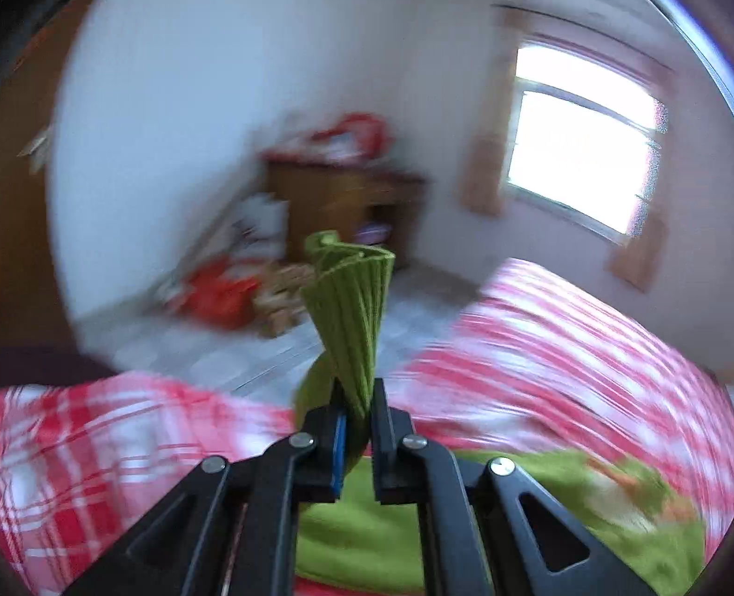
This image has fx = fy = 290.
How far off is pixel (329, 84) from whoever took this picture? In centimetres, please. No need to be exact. 155 centimetres
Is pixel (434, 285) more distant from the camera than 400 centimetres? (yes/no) No
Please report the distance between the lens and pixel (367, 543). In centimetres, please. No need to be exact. 15 centimetres
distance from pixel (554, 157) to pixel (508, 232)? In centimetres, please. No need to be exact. 74 centimetres
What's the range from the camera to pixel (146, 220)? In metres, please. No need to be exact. 1.04 metres
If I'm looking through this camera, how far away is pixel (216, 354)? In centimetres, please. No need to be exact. 110 centimetres
